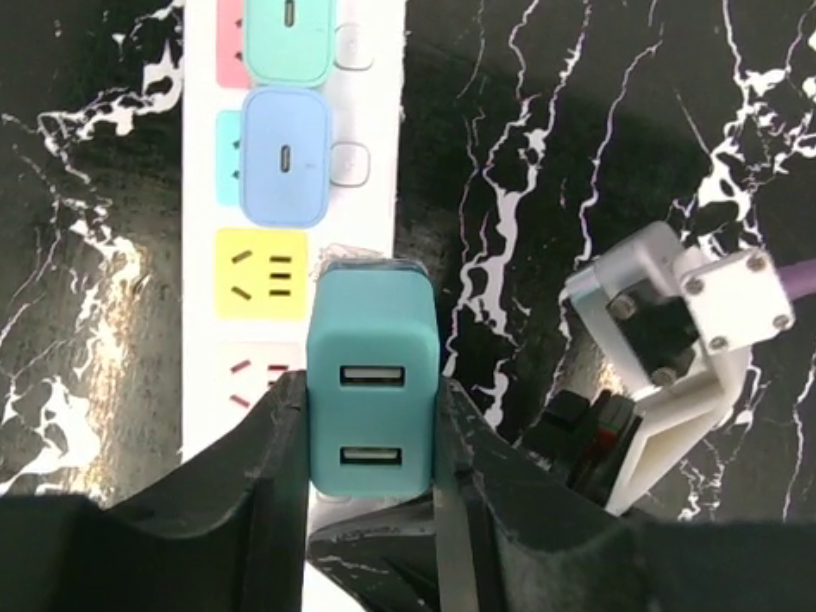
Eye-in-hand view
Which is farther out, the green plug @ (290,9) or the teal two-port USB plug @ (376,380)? the green plug
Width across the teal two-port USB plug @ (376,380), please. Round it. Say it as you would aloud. one inch
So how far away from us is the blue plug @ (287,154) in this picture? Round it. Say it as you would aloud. eight inches
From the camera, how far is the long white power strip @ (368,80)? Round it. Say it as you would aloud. ten inches
